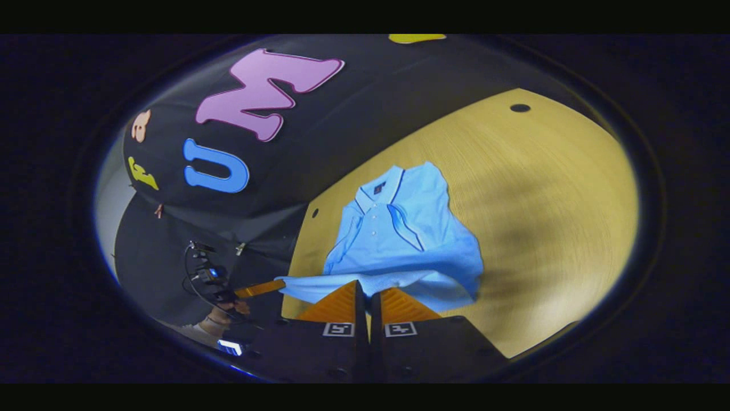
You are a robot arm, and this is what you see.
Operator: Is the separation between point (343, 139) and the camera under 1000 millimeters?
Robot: yep
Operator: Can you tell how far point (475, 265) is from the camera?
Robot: 8 inches
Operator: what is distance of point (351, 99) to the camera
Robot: 13 inches
